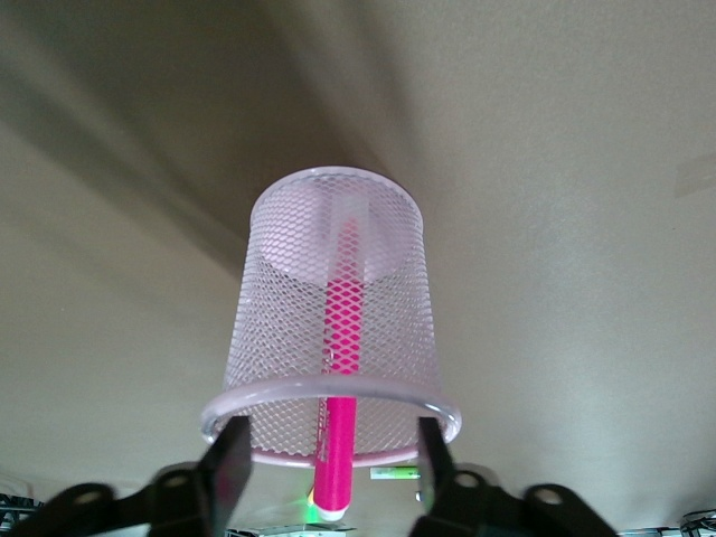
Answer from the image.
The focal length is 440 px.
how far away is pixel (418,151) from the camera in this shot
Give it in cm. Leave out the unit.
17.1
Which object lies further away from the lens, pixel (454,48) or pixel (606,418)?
pixel (606,418)
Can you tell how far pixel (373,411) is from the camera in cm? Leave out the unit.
18.5
